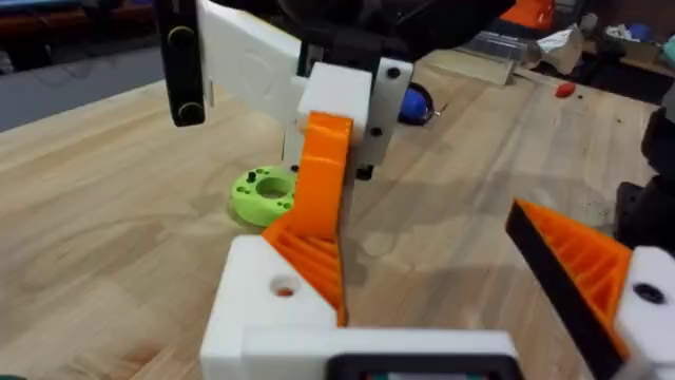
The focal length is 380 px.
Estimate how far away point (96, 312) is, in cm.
31.0
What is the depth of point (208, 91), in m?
0.30
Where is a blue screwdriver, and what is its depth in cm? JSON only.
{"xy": [415, 102], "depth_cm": 60.0}
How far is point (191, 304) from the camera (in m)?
0.32
